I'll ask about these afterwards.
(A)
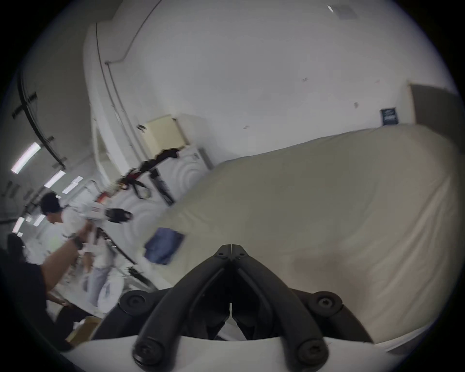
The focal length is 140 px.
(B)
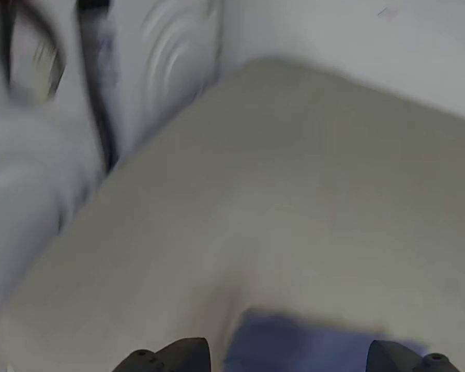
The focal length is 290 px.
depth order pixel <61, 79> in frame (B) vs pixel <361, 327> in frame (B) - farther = pixel <61, 79> in frame (B)
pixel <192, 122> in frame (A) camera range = 1.479 meters
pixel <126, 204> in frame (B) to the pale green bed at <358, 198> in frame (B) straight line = 0.436 meters
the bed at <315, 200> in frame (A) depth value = 0.410 meters
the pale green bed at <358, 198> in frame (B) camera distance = 0.527 meters
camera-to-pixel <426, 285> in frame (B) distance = 0.372 meters
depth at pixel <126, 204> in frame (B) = 0.516 meters
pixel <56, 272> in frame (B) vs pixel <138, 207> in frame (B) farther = pixel <138, 207> in frame (B)
